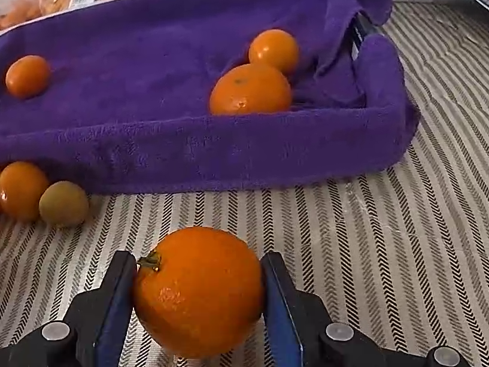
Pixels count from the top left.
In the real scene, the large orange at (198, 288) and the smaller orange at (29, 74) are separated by 25.4 centimeters, point to point.
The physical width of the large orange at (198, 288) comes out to 3.8 centimeters.
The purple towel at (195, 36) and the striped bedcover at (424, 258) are 23.7 centimeters apart.
